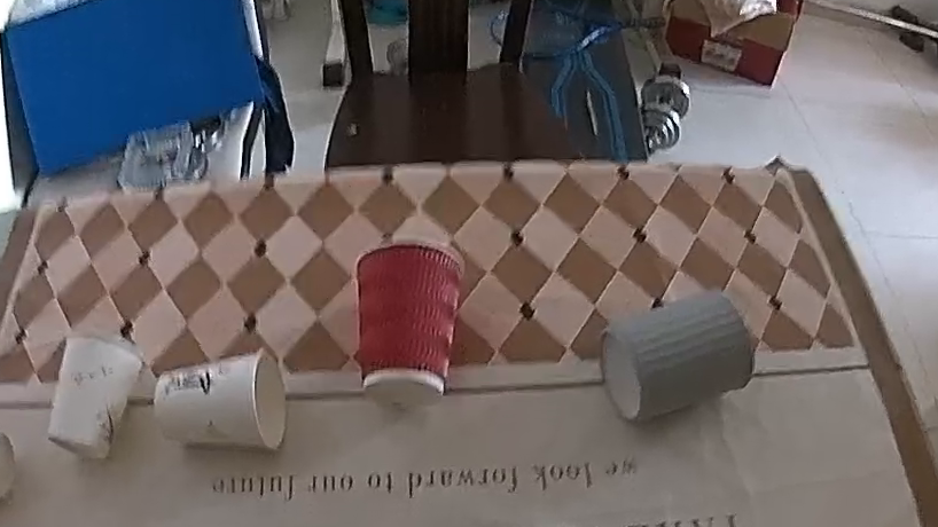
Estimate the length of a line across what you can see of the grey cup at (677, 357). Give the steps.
Actual size: about 7.9 cm
Opposite edges: (661, 307), (693, 403)
Apparent size = sqrt((693 - 661)^2 + (403 - 307)^2) = 101 px
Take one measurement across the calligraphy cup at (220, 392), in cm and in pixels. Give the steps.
Actual size: about 6.4 cm
Opposite edges: (220, 360), (220, 446)
Apparent size = 446 - 360 = 86 px
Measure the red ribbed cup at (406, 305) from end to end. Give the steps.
Actual size: about 10.4 cm
Opposite edges: (399, 373), (413, 243)
Apparent size = sqrt((413 - 399)^2 + (373 - 243)^2) = 131 px
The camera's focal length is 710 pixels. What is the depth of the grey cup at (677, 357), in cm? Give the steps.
Depth = focal length * actual size / apparent size = 710 * 7.9 / 101 = 55.5 cm
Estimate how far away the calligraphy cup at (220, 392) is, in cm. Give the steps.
Depth = focal length * actual size / apparent size = 710 * 6.4 / 86 = 52.8 cm
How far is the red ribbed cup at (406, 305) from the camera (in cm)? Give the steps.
Depth = focal length * actual size / apparent size = 710 * 10.4 / 131 = 56.4 cm
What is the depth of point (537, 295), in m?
0.634
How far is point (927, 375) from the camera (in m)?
1.492
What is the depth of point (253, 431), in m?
0.495
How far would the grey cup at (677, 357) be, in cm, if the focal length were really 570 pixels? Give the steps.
Depth = focal length * actual size / apparent size = 570 * 7.9 / 101 = 44.6 cm
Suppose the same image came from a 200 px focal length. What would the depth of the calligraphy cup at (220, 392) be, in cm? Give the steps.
Depth = focal length * actual size / apparent size = 200 * 6.4 / 86 = 14.9 cm
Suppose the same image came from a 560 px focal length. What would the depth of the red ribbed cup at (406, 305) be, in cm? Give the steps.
Depth = focal length * actual size / apparent size = 560 * 10.4 / 131 = 44.5 cm
